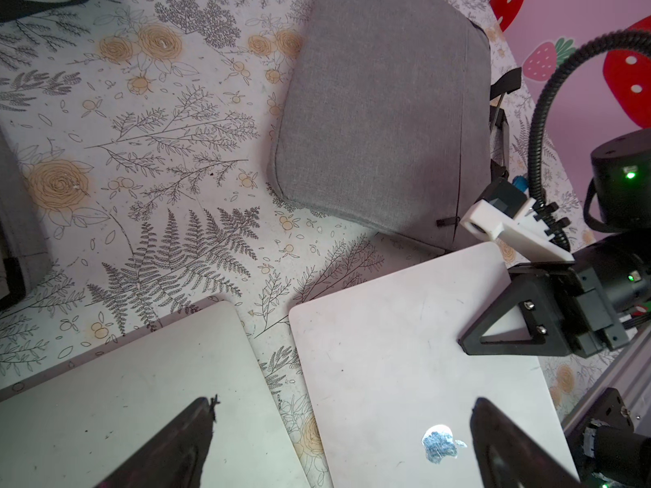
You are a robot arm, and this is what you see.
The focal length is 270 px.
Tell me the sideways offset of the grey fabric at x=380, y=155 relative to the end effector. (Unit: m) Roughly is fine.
right by 0.04 meters
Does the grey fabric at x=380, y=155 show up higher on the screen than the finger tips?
yes
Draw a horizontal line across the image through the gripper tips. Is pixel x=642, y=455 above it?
no
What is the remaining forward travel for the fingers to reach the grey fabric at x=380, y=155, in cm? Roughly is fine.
about 27 centimeters
